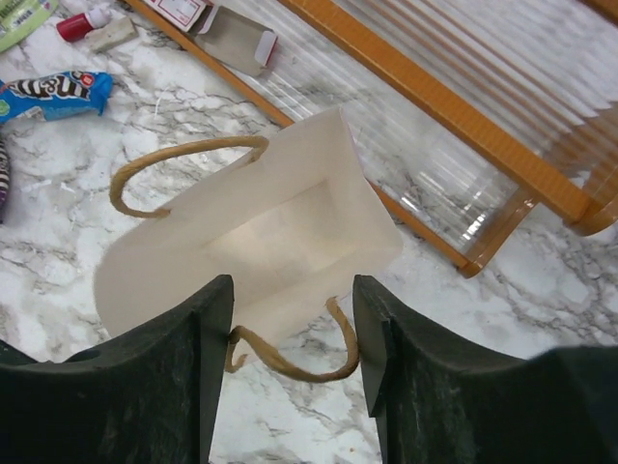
**Which of the surface at [335, 14] or the surface at [10, 126] is the shorter distance from the camera?**
The surface at [335, 14] is the nearer one.

**Which of the surface at [404, 152] or the surface at [142, 365] is the shorter distance from the camera?**
The surface at [142, 365] is the nearer one.

**depth of the surface at [238, 424]
A rough figure will do.**
Depth: 39 centimeters.

**Work out how far the surface at [383, 34] is from the camera's viewpoint. A rough figure will do.**
About 41 centimeters.

**Depth estimate for the surface at [67, 114], please. A rough figure will do.**
41 centimeters, roughly.

**I want to know how far the surface at [67, 114] is from the surface at [383, 34]. A rough figure will do.**
It's about 35 centimeters.

